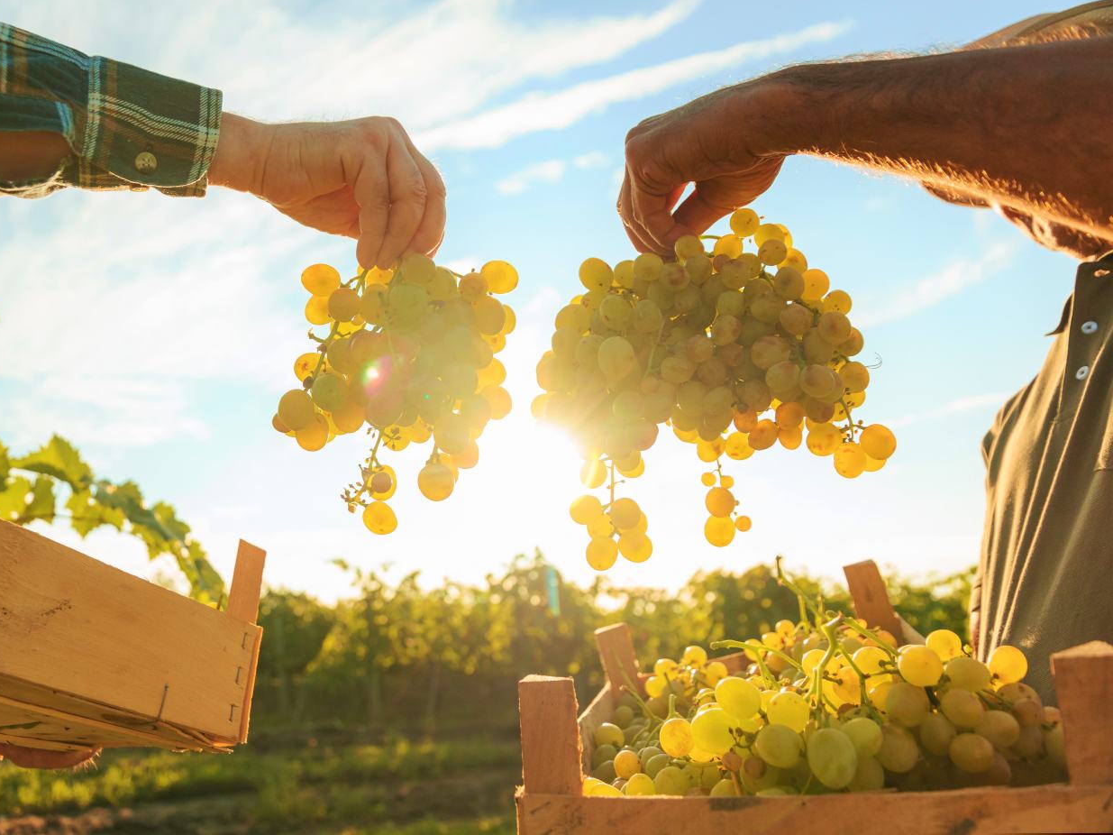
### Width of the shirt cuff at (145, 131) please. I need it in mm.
~102mm

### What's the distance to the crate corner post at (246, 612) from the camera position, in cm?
~73.5cm

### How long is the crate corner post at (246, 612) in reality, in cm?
~13.1cm

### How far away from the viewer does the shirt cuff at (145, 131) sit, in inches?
~31.5in

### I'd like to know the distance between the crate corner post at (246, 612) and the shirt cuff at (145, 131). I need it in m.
~0.345m

